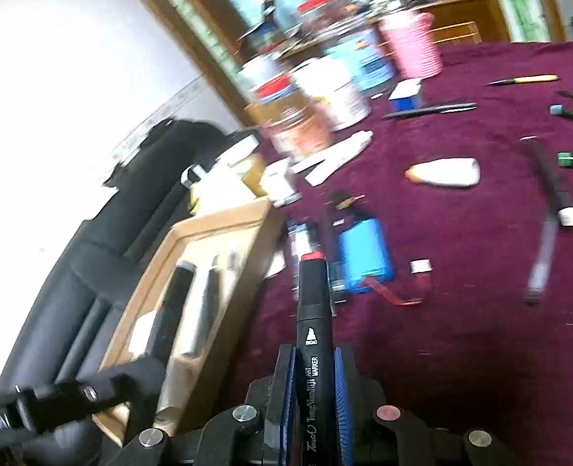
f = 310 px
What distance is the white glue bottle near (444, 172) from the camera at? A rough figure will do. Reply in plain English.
It's 26 cm away.
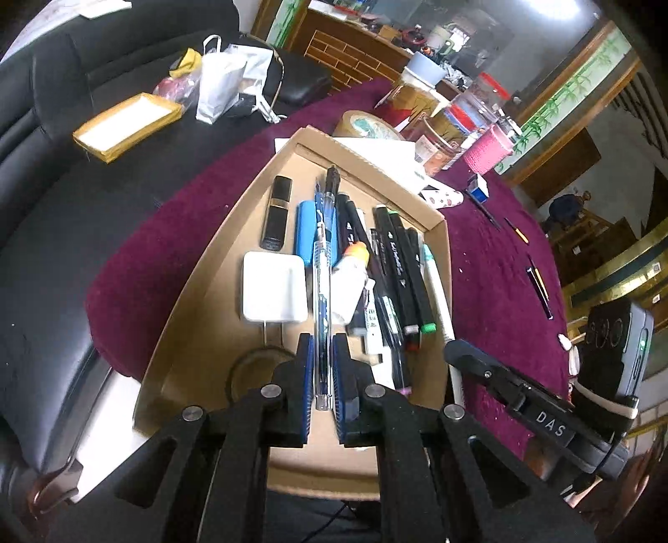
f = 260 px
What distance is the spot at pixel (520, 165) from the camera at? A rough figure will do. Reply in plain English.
It's 104 cm away.
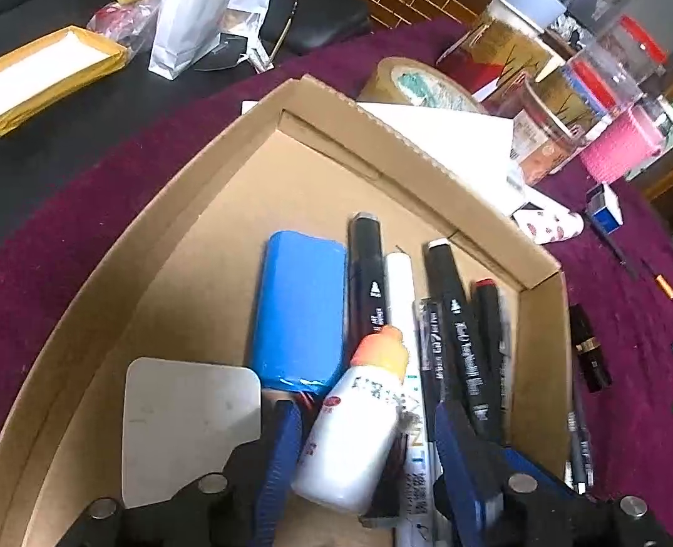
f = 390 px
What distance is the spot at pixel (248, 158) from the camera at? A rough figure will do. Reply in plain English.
It's 19 cm away.
